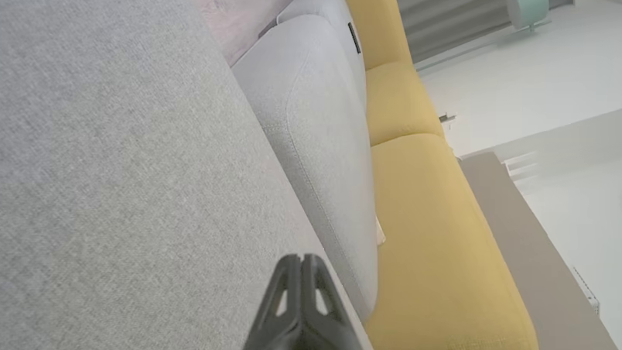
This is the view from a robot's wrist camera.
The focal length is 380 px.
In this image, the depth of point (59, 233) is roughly 14.4 centimetres.
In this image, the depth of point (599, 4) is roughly 326.2 centimetres.
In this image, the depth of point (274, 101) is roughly 69.3 centimetres.
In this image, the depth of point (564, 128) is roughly 191.2 centimetres.
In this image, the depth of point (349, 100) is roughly 122.7 centimetres.
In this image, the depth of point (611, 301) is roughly 131.5 centimetres.
